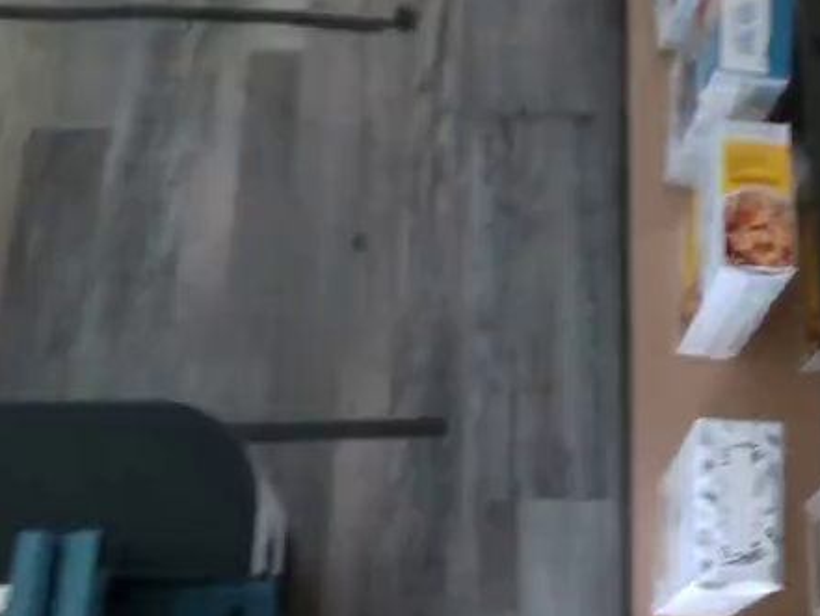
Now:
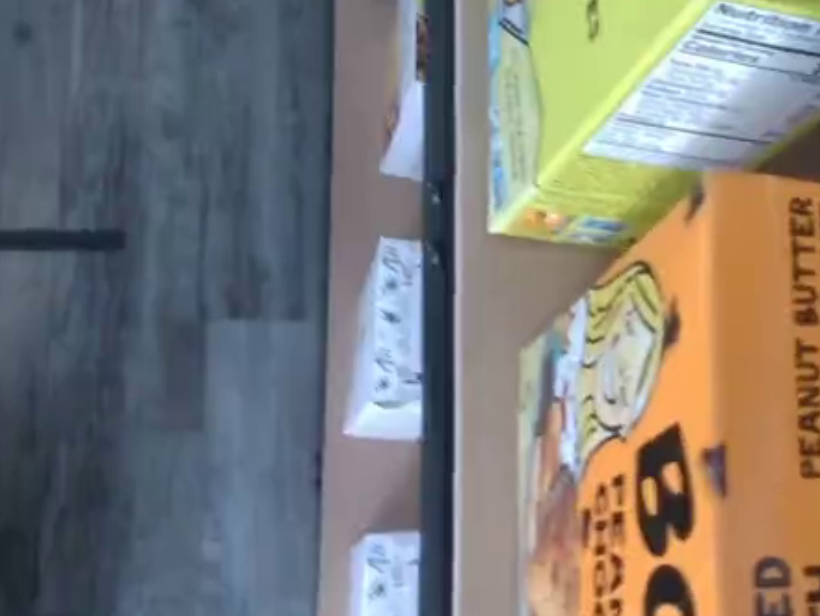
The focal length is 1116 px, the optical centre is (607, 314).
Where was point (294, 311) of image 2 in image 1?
[597, 490]
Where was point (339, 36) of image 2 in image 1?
[635, 230]
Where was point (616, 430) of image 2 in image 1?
out of view
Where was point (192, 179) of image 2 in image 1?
[503, 368]
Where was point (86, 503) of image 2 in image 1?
out of view
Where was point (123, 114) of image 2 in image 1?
[444, 311]
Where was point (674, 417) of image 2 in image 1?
out of view
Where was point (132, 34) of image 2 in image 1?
[451, 240]
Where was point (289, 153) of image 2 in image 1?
[588, 340]
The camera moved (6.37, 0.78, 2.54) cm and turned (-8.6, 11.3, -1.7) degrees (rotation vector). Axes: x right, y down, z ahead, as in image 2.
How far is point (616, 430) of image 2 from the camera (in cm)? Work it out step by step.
Same point in image 1: out of view, so can't triangulate
Depth by eye ~ 21.9 cm
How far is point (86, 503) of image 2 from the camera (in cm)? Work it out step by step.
Same point in image 1: out of view, so can't triangulate
Depth by eye ~ 93.7 cm
